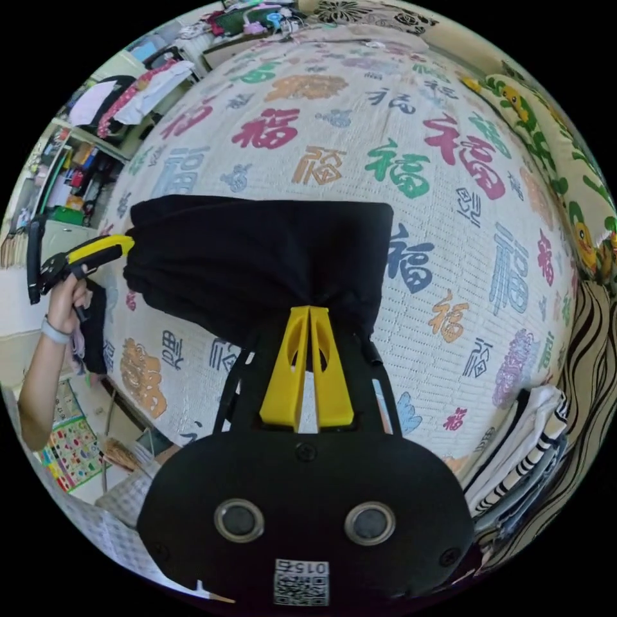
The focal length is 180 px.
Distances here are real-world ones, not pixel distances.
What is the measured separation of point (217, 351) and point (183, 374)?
0.118 metres

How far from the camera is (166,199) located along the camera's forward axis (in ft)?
0.894

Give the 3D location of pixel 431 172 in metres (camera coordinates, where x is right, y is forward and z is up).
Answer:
(0.223, 0.226, 0.260)

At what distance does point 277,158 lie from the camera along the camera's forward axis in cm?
26.1

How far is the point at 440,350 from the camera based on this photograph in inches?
10.02

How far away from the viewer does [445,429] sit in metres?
0.262

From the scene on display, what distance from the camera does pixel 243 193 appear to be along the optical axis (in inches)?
10.78

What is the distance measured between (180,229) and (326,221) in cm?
26.3

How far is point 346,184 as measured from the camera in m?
0.250

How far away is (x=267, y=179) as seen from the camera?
0.267 metres

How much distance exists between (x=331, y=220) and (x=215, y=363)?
31.2 cm

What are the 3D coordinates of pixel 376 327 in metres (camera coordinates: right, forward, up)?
(0.100, 0.262, -0.020)

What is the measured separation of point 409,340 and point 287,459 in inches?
10.62

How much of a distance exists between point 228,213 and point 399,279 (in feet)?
0.952

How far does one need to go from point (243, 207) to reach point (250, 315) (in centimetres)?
17.3

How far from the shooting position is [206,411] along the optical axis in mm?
316

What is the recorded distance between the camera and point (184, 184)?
0.285 m

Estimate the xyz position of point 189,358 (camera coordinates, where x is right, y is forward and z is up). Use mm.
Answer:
(-243, 311, -89)
